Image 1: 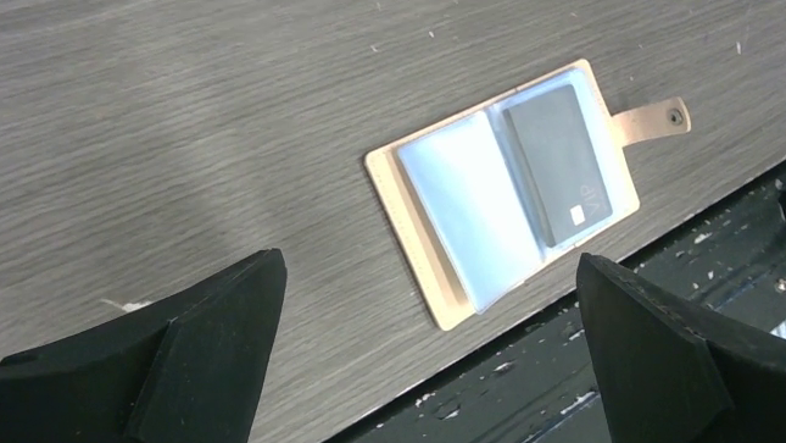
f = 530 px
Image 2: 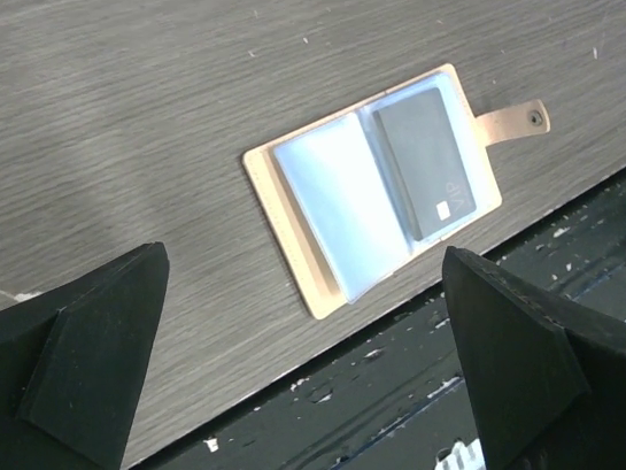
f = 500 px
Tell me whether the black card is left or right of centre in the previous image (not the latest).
Right.
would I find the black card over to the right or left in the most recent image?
Right.
